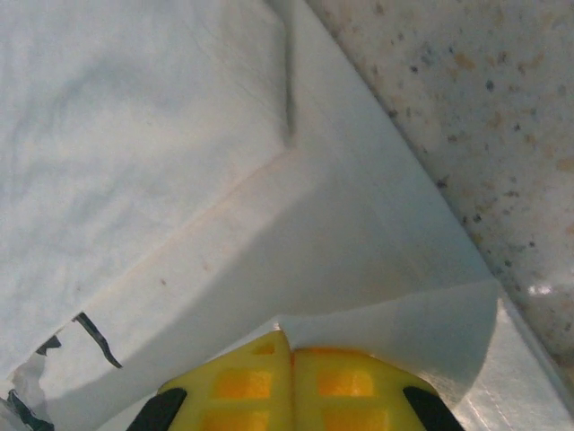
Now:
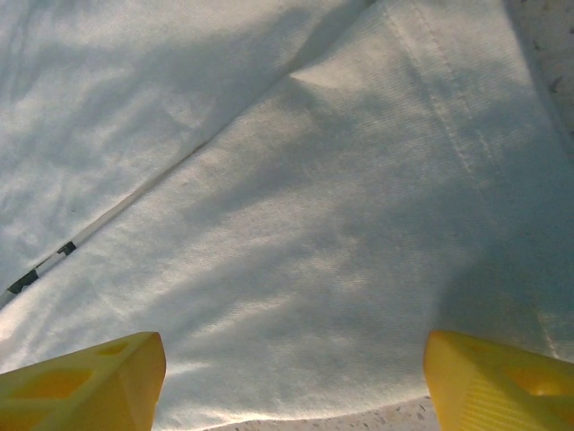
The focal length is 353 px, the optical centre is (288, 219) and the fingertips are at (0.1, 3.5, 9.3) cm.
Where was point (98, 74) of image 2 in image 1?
[80, 181]
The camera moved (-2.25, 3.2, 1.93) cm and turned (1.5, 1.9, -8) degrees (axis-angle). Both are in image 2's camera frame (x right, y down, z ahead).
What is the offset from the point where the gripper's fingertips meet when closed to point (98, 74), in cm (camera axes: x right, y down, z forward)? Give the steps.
Match in image 1: (80, 181)
Lens distortion: small
Corrected for the turn = (80, 181) rotated by (-1.5, -1.9, 8) degrees = (72, 160)
Shift in y = 160 − 74 = 86 px
Pixels from centre = 160 − 219 = -59 px
Depth = (focal length × move down − pixels from centre × move ahead) / shift = (353 × 3.2 − (-59) × 1.93) / 86 = (1129.6 − (-113.87)) / 86 = 1243.47 / 86 = 14.5 cm
Right of the camera ≈ -8.0 cm
Down from the camera ≈ -6.0 cm
Offset = (right, down, depth) − fingertips = (-8.0, -6.0, 14.5) − (0.1, 3.5, 9.3) = (-8.1, -9.5, 5.2) cm
Would closing now pinch that exact spot? no
